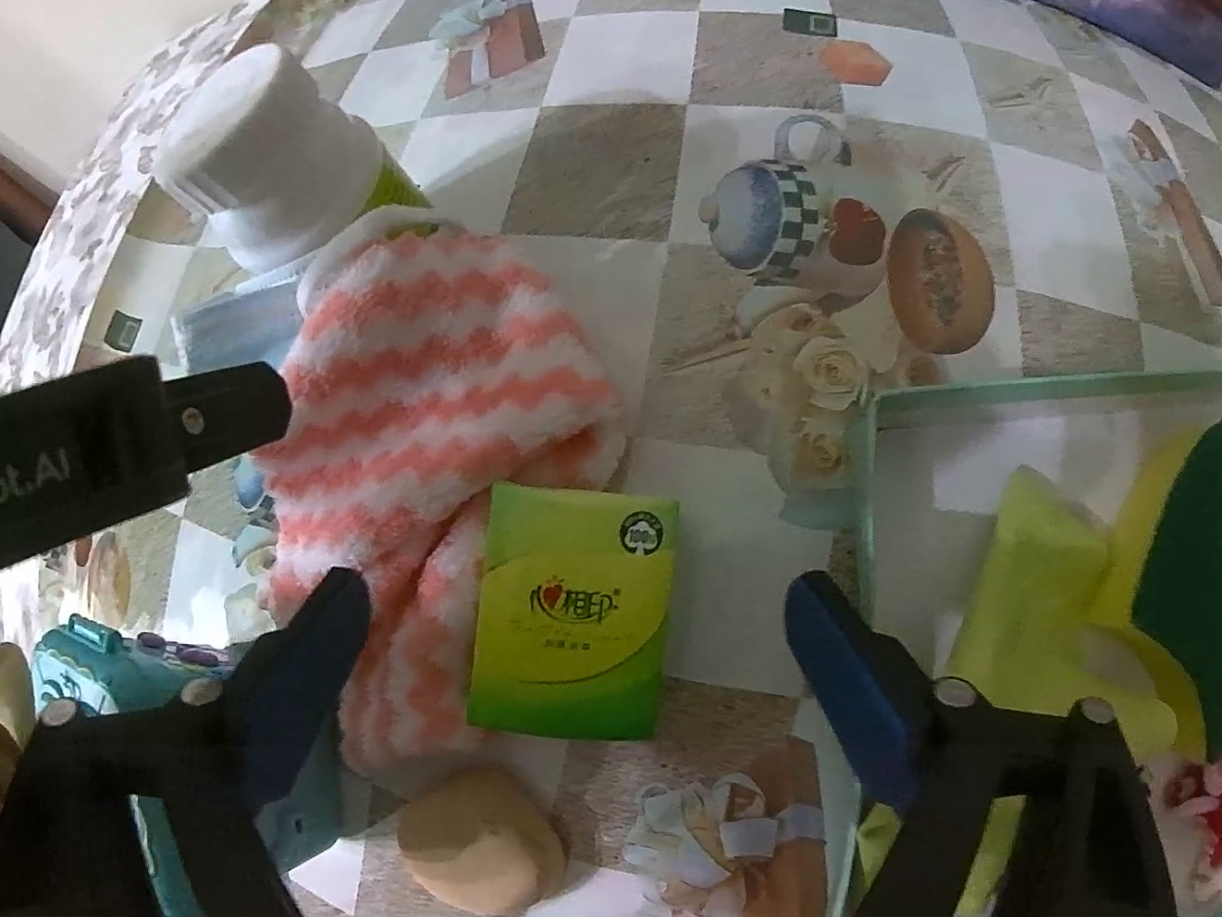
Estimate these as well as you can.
A gripper closing on the green tissue pack at column 574, row 613 needs an opening of about 4.5 cm.
The direct distance between the worktop at column 748, row 197 and the striped sock at column 425, row 391 works out to 12.2 cm.
